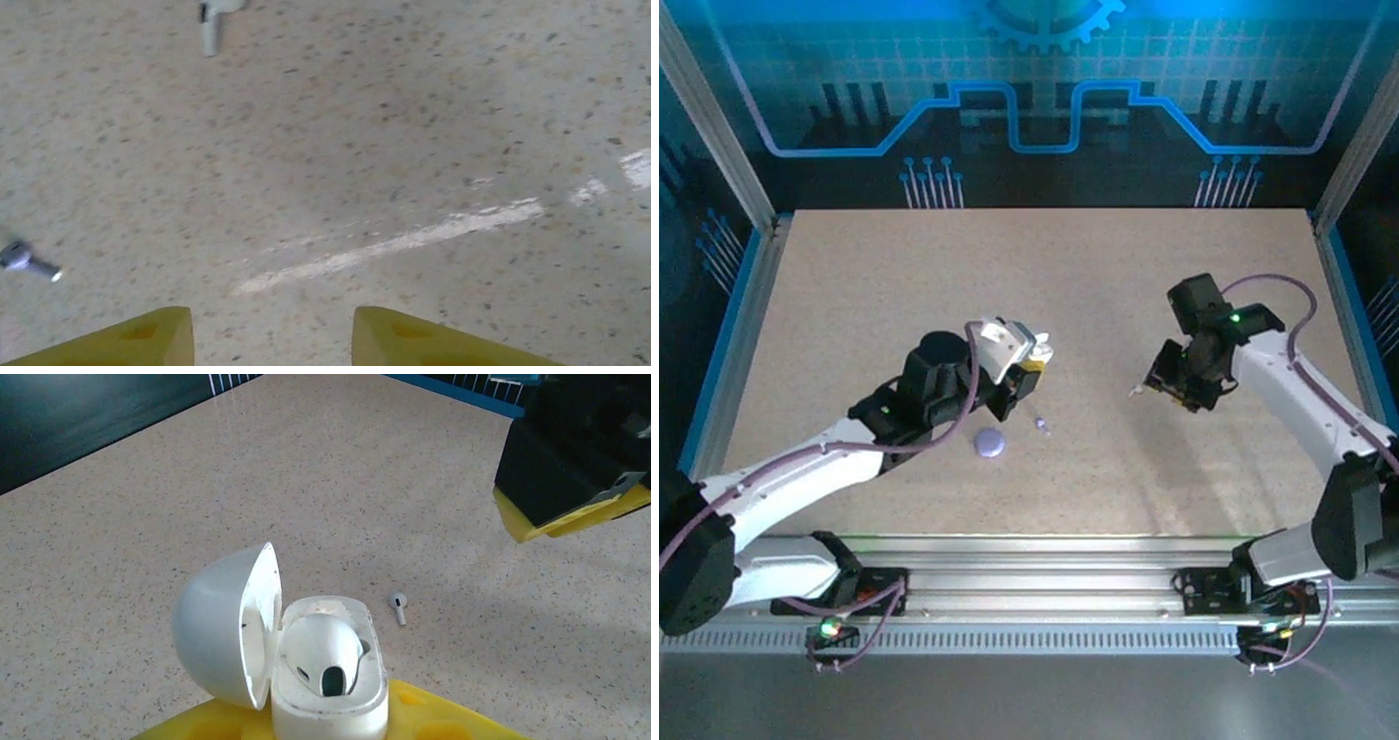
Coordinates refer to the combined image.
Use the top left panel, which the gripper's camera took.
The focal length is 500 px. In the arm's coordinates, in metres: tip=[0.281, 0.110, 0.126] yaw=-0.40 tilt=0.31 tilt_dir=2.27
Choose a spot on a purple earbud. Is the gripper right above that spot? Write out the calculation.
Purple earbud: pixel (28, 260)
Where the gripper would land: (350, 144)
Gap right in the image ≈ -0.170 m
Gap up in the image ≈ -0.078 m
Image right, in the arm's axes = (cos(yaw), sin(yaw)) = (cos(-0.40), sin(-0.40)) = (0.921, -0.389)
Image up, in the arm's axes = (-sin(yaw), cos(yaw)) = (0.389, 0.921)
Move = gap right · image right + gap up · image up = -0.170 · (0.921, -0.389) + (-0.078) · (0.389, 0.921) = (-0.187, -0.006) m
Target = tip + move = (0.281, 0.110) + (-0.187, -0.006) = (0.094, 0.104) m
Distance to move = √((-0.187)² + (-0.006)²) = 0.187 m
Lined up (within 0.02 m)? 0.187 ≥ 0.02, so no
